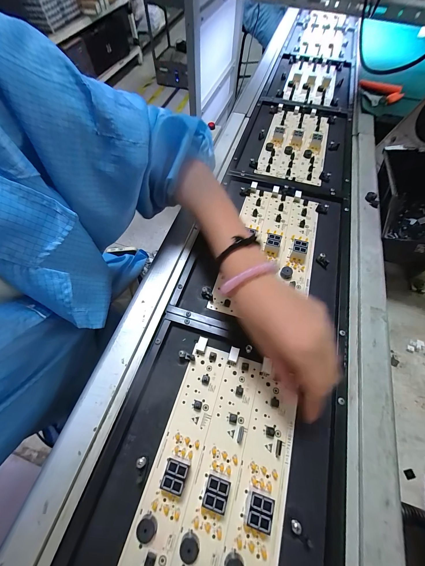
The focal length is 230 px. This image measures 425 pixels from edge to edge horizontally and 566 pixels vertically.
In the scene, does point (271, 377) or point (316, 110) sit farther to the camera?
point (316, 110)

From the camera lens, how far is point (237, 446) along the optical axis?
0.238 metres

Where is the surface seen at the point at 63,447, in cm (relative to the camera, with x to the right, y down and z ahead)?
(-14.9, 16.4, 22.6)

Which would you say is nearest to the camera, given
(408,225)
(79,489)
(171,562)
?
(171,562)

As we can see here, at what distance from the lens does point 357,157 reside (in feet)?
1.584

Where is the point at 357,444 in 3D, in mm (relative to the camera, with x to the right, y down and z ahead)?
(148, 165, 231)

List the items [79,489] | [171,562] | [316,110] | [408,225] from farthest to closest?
[316,110] > [408,225] > [79,489] > [171,562]

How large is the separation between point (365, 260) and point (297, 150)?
30.1cm

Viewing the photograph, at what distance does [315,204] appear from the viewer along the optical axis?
41.2 centimetres

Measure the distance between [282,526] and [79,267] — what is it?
325 mm

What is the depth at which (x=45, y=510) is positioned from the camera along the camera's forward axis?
206mm

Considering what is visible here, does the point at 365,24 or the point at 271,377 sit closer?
the point at 271,377

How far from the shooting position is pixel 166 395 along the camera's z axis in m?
0.261

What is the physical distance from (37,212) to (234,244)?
0.170 meters

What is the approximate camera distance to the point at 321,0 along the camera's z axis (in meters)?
0.661

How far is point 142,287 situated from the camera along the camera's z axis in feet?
1.047

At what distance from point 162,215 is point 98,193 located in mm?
1151

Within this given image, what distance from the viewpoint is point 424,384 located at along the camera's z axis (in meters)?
0.366

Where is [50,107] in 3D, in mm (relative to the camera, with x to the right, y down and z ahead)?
(-131, -142, 184)

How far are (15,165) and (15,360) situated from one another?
6.96 inches

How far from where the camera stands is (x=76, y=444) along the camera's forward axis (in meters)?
0.228

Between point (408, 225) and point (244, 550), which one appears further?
point (408, 225)

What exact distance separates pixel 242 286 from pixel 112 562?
0.881ft
